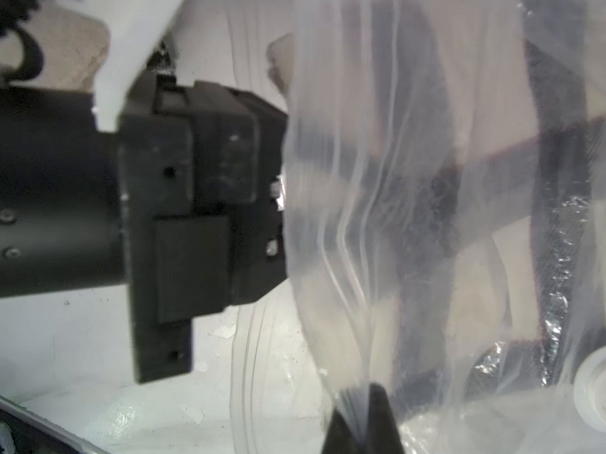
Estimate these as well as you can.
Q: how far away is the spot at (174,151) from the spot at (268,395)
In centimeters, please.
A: Approx. 29.2 cm.
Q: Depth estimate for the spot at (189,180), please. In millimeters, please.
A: Approx. 92 mm.
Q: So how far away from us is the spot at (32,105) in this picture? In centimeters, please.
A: Approx. 10.3 cm.
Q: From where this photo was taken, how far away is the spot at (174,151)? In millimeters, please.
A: Approx. 88 mm.
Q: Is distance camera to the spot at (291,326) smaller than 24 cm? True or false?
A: False.
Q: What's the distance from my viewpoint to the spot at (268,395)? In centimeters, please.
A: Approx. 33.1 cm.
